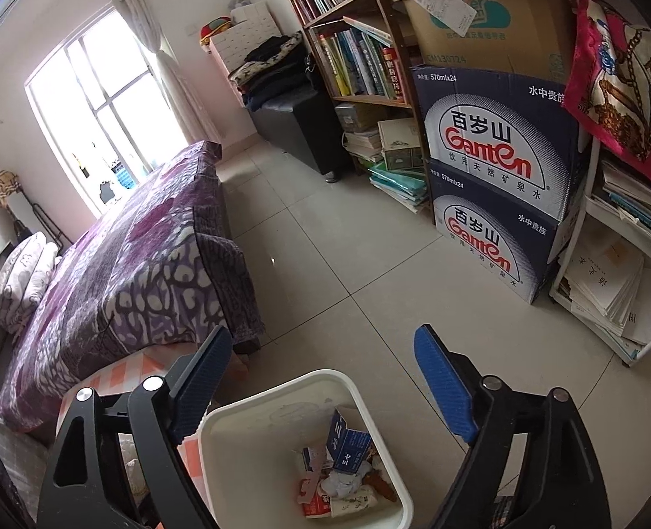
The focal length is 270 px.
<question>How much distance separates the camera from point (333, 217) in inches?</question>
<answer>Its depth is about 38.0 inches.</answer>
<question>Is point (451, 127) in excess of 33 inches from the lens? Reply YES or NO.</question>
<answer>NO</answer>
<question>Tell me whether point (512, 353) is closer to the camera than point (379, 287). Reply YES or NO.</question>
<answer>YES</answer>
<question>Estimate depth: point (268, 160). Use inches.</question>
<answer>The camera is 67.1 inches from point (268, 160).</answer>
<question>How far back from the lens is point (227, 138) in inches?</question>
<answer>80.6 inches, roughly.</answer>
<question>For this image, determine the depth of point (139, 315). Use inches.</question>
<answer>Estimated at 17.4 inches.</answer>
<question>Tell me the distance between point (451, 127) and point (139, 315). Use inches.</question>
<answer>They're about 29.1 inches apart.</answer>
